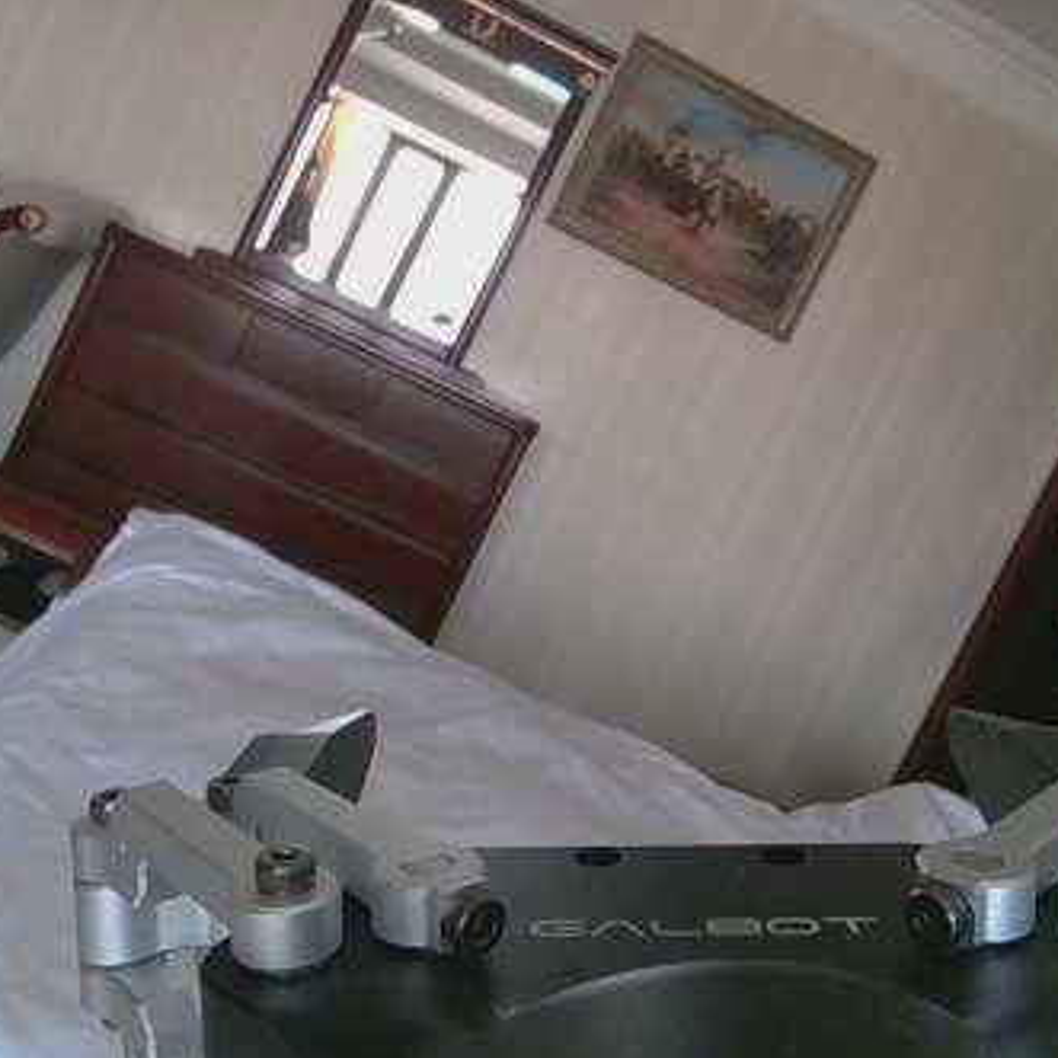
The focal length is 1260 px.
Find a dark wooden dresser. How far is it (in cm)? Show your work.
Position in the image: (202, 391)
Edges: (61, 343), (484, 531)
Size in the image = √((484 - 61)² + (531 - 343)²) = 463 px
Physical size ≈ 108.6 cm
Depth = focal length · physical size / size in the image = 1260 · 108.6 / 463 = 295.5 cm
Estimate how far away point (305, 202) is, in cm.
333.2
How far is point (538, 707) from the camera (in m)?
1.637
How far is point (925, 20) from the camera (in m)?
3.522
